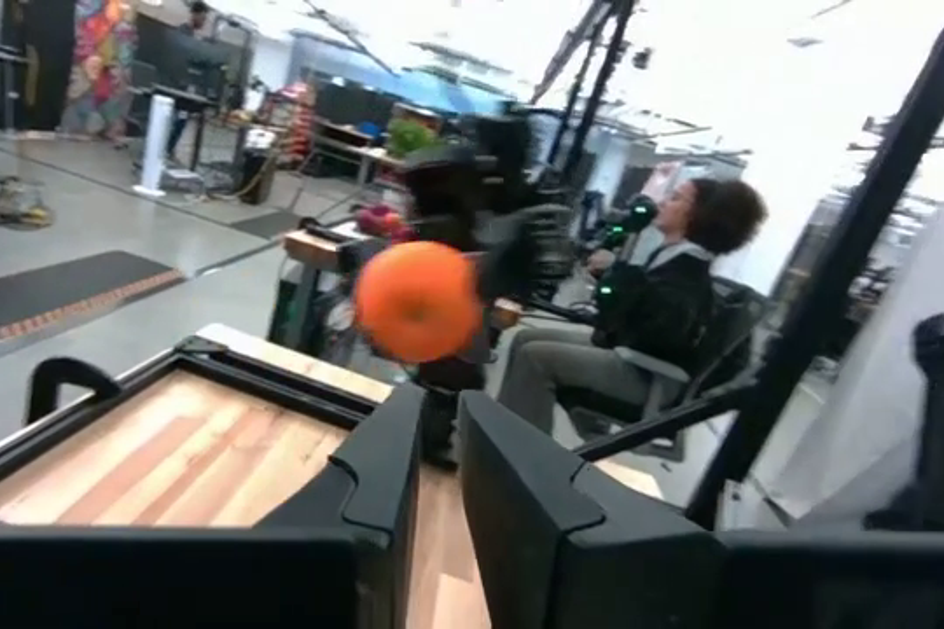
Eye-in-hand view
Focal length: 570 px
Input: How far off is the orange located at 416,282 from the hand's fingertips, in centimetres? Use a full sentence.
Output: The orange located at 416,282 is located 25 cm from the end effector's fingertips.
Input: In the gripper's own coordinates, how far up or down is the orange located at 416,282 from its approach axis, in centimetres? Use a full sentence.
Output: The gripper's vertical error to the orange located at 416,282, expressed in its own frame, is 5 cm down.
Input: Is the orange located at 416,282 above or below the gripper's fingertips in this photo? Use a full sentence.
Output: The orange located at 416,282 appears above the gripper's fingertips in the photo.
